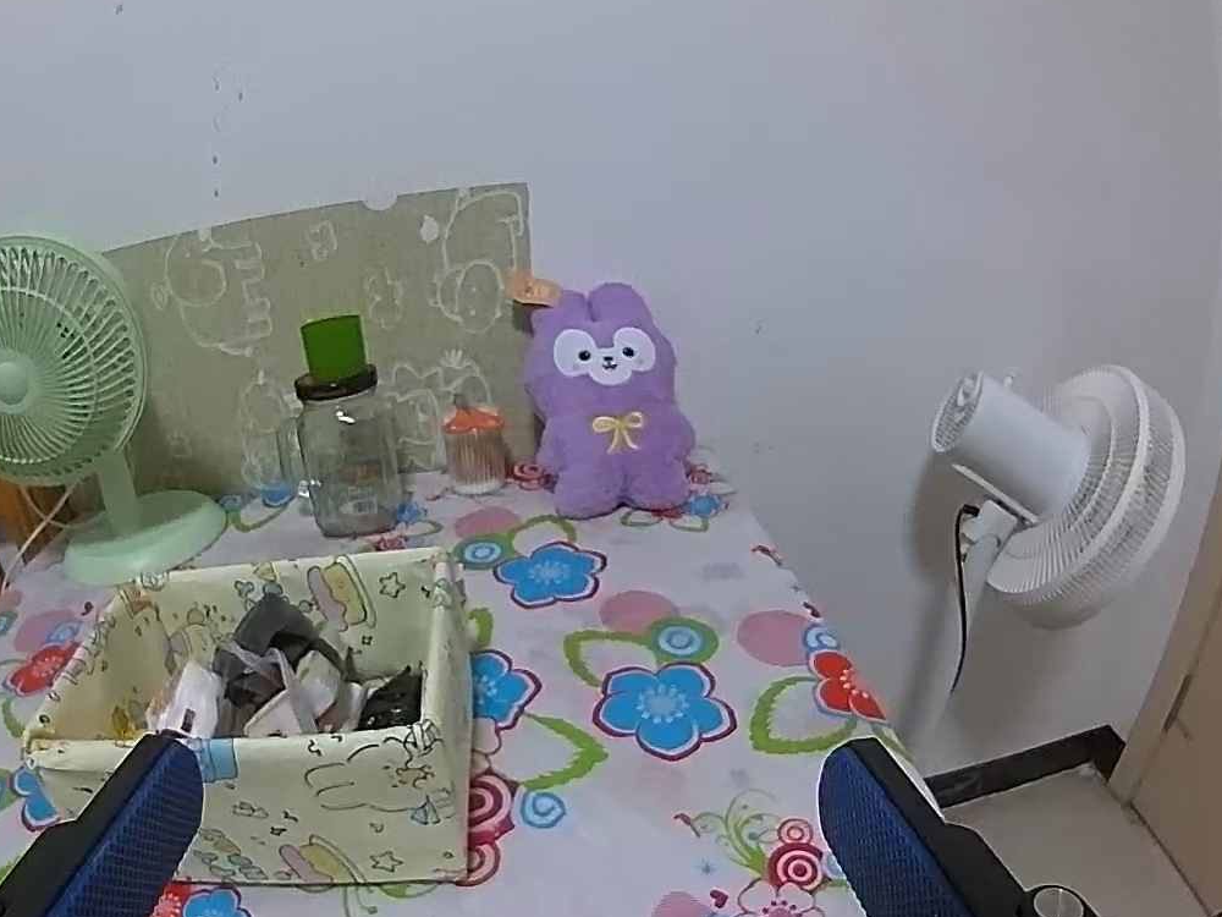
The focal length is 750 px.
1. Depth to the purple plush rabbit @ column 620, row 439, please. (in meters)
0.627 m
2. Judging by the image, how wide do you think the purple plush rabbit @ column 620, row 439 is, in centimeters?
12.3 cm
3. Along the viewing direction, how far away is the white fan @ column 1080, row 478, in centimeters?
58.5 cm
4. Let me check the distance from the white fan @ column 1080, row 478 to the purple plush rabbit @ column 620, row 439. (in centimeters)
47.3 cm
